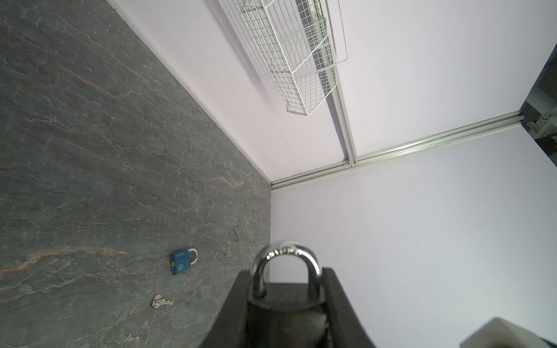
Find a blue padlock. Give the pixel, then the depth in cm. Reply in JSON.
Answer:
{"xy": [183, 261], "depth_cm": 39.0}

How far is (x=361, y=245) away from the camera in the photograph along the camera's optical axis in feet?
2.298

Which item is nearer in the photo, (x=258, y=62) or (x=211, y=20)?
(x=211, y=20)

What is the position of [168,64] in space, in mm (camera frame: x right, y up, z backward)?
(-294, 258, -502)

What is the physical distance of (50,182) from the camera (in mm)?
257

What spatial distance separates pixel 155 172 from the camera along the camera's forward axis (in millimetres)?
400

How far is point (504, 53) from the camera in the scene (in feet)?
1.721

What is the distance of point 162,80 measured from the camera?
47.3cm

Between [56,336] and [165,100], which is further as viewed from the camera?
[165,100]

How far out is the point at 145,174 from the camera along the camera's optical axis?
14.88 inches

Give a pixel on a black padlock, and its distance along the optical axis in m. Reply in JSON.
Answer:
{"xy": [286, 316], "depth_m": 0.074}

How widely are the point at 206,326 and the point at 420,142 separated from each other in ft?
2.920

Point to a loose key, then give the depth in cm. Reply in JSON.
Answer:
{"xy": [161, 301], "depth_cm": 34.8}

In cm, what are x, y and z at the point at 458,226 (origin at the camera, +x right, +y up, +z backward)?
(56.0, -16.2, -62.0)

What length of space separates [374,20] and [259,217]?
2.141 feet

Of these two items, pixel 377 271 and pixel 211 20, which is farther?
pixel 377 271

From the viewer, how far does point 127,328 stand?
0.294 metres

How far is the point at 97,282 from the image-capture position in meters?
0.277

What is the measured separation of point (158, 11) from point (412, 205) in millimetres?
905

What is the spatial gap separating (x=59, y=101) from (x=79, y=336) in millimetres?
302
